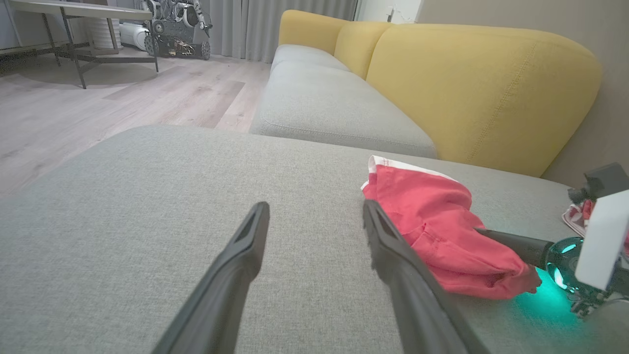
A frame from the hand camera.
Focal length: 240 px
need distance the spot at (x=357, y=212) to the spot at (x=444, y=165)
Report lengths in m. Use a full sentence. The straight-line distance between the spot at (x=357, y=212) and the spot at (x=444, y=165) is 0.29 m.
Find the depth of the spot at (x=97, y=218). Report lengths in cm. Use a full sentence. From where the picture was taken, the spot at (x=97, y=218) is about 23 cm away.
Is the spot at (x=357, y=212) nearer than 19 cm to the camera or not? no
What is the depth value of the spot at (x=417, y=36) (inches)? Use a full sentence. The camera is separated from the spot at (x=417, y=36) by 40 in.
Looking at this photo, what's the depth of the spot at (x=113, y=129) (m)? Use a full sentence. The camera sees the spot at (x=113, y=129) at a depth of 1.12 m.
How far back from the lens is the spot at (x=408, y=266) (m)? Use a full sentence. The estimated depth of the spot at (x=408, y=266) from the camera is 0.07 m.
